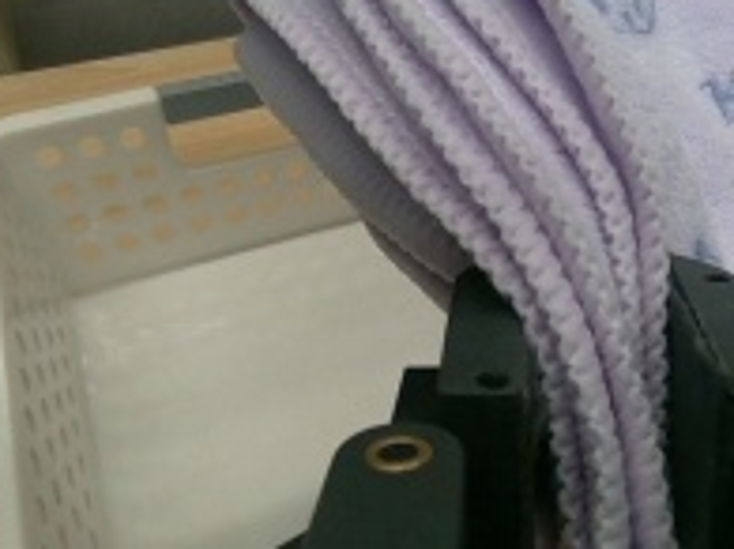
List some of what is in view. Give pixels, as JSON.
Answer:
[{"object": "basket", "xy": [39, 295]}]

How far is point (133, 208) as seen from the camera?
35.5cm

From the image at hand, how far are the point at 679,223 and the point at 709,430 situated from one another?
3.0 centimetres

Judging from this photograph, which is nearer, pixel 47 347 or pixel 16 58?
pixel 47 347

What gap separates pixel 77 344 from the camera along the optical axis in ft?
1.155

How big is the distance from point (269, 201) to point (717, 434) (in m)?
0.314

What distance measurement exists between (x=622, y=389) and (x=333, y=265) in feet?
0.969

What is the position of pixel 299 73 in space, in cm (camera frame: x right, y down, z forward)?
(-0.7, -2.3, 9.5)

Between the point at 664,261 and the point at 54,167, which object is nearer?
the point at 664,261

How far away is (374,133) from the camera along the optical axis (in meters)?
0.089

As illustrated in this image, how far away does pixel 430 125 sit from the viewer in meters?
0.087

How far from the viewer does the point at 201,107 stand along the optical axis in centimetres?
34.0

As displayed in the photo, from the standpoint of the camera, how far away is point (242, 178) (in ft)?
1.190

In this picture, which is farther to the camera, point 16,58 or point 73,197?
point 16,58

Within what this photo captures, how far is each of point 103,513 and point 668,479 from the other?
0.249 m

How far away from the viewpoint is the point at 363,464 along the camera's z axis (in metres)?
0.069

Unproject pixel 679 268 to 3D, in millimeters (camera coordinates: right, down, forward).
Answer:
(36, -1, 91)

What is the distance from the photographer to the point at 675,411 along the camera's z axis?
84mm
